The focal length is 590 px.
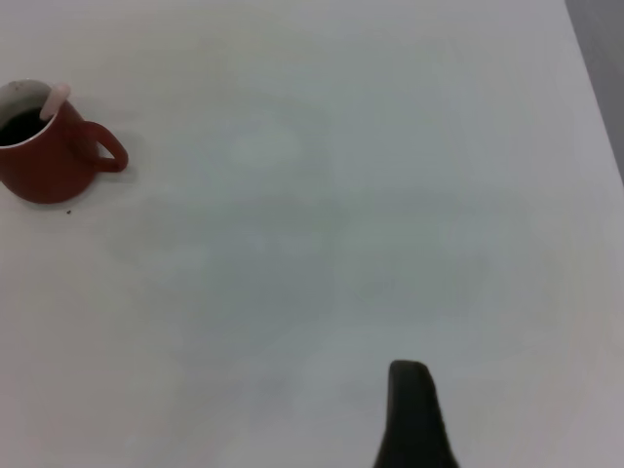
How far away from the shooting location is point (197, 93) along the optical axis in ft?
2.068

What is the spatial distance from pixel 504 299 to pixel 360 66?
294 mm

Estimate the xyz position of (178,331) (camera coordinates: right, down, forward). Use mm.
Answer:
(-108, 78, 503)

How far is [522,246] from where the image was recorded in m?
0.529

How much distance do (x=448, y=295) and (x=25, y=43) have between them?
21.38 inches

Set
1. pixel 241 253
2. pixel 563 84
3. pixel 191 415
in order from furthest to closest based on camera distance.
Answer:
pixel 563 84, pixel 241 253, pixel 191 415

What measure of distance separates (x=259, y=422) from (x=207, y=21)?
45.5 cm

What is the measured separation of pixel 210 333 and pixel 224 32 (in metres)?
0.357

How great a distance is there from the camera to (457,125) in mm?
596

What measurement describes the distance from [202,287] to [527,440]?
0.289 meters

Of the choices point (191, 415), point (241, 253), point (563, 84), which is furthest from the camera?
point (563, 84)

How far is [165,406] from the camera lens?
474 mm

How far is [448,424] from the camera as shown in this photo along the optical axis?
0.457 metres

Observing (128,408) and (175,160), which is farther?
(175,160)

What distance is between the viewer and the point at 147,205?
56.6 centimetres

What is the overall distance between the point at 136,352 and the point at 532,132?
0.426m

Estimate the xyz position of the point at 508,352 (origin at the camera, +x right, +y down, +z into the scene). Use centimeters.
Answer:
(16.3, 9.2, 48.3)

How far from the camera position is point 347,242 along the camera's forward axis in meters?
0.538

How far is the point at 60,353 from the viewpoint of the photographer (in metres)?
0.499

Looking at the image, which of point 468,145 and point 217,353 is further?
point 468,145

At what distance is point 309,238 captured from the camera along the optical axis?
1.775 feet

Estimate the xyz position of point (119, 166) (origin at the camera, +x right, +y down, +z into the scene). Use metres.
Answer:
(-0.179, -0.070, 0.571)

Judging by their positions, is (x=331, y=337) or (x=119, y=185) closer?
(x=331, y=337)
